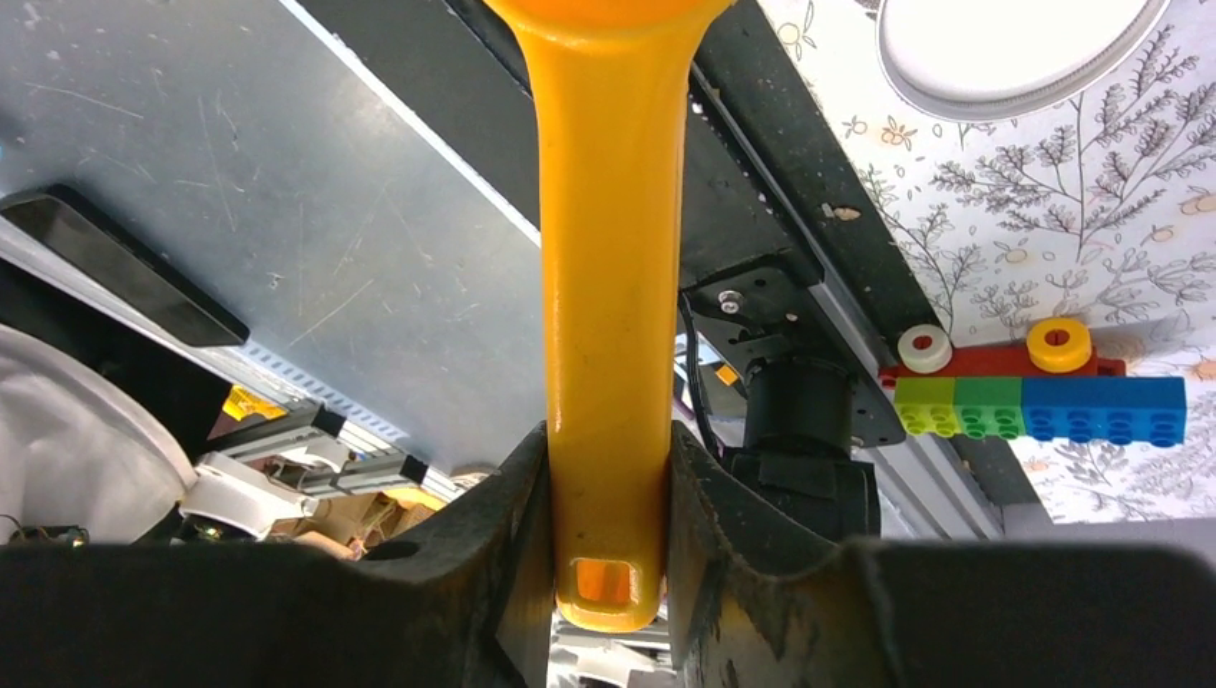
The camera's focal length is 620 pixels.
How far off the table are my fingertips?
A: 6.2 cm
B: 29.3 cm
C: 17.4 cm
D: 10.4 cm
C
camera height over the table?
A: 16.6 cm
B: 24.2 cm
B
